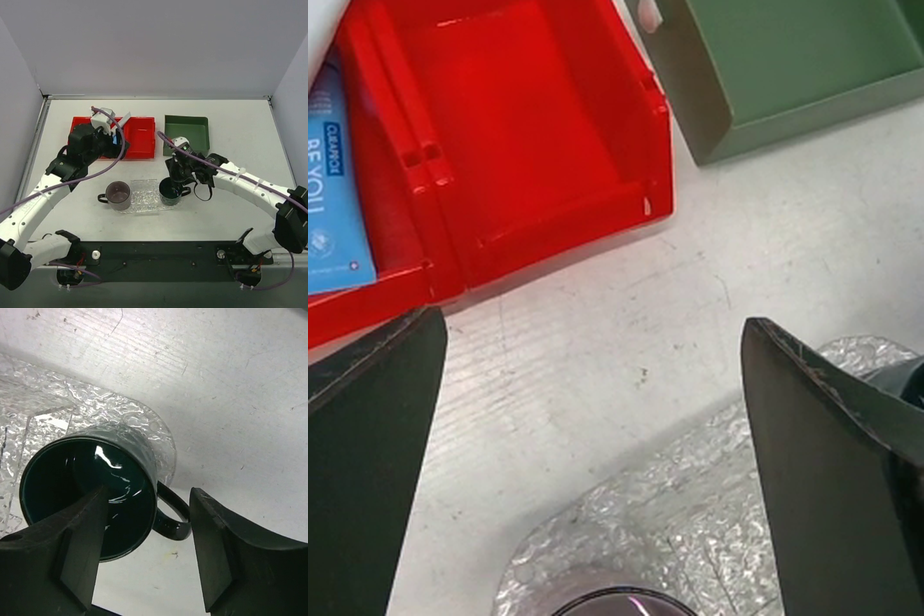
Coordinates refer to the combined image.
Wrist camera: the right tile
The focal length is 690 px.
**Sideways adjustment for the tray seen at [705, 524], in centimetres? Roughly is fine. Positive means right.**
5

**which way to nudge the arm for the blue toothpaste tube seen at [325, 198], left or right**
left

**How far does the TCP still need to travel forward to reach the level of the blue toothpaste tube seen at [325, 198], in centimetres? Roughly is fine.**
15

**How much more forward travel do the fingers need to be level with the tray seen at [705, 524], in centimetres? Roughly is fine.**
4

